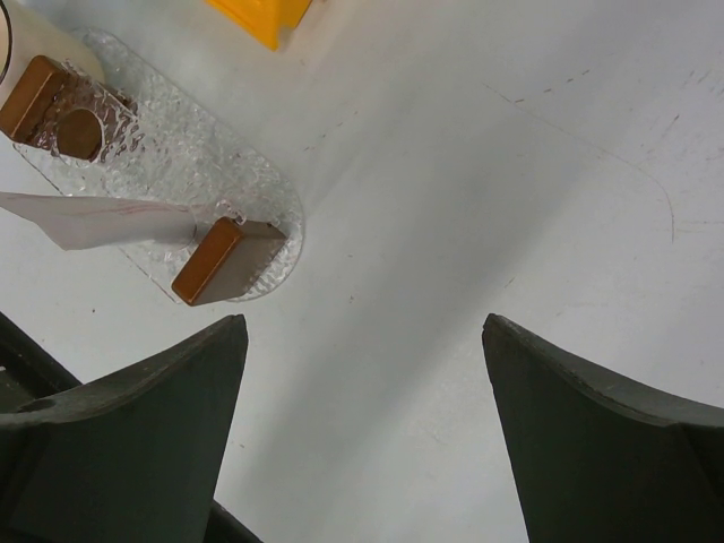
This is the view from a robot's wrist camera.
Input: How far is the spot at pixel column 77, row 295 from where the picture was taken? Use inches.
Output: It's 15.2 inches away.
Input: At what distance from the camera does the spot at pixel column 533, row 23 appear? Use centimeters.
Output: The depth is 30.1 centimeters.
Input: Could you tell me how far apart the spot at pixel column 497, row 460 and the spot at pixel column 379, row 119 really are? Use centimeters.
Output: Around 26.5 centimeters, point to point.
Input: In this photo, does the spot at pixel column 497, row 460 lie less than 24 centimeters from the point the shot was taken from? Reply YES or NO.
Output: NO
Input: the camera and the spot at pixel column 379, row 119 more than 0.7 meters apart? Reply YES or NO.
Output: NO
